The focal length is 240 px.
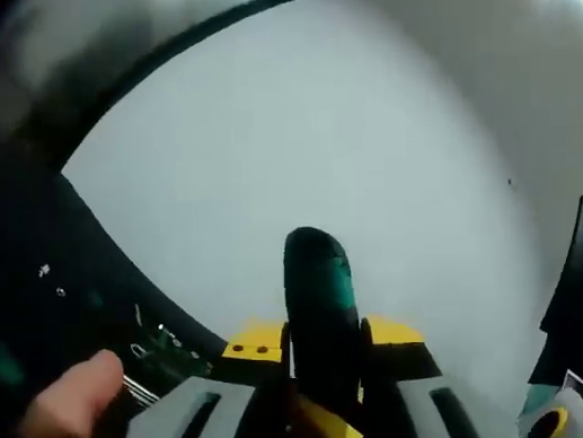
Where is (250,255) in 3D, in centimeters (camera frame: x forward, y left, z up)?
(62.7, 10.9, -9.7)

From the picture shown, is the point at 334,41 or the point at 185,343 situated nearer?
the point at 185,343

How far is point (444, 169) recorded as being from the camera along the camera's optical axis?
87.8 cm

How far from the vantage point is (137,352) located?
0.686 ft

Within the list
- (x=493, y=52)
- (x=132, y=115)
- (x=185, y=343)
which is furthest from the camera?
(x=493, y=52)

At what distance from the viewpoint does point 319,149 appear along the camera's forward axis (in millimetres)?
709

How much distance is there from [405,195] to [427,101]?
1.789 ft

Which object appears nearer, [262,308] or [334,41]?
[262,308]

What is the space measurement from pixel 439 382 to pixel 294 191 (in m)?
0.64

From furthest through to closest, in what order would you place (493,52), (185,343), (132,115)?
(493,52)
(132,115)
(185,343)

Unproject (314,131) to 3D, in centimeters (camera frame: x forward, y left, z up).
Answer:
(70.9, -6.6, 27.3)

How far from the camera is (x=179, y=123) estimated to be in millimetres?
596

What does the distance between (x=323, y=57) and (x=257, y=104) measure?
0.35 metres

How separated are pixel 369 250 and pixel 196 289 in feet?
1.73

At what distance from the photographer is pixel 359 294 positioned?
70.2 cm

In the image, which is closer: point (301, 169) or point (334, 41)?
point (301, 169)

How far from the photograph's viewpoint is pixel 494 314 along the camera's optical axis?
3.094ft

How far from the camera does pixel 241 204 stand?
0.63m

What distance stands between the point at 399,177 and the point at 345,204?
0.849 feet

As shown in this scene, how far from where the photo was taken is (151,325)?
0.980 ft

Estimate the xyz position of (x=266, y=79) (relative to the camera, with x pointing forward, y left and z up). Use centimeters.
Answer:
(68.0, 9.2, 45.0)

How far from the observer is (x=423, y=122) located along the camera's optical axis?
871 mm

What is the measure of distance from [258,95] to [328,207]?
0.41 meters
